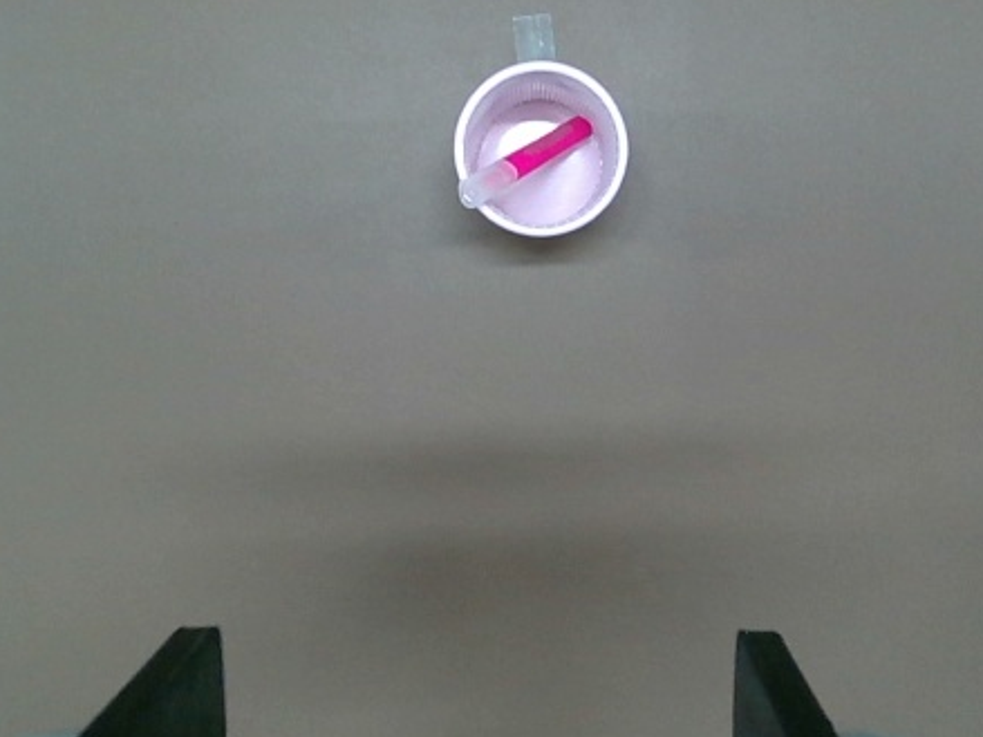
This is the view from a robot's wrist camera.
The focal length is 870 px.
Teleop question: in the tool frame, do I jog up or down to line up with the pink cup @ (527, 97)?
Up

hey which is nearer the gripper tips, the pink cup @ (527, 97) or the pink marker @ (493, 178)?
The pink marker

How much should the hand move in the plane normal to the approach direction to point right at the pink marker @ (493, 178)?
Left by 1.3 cm and up by 11.0 cm

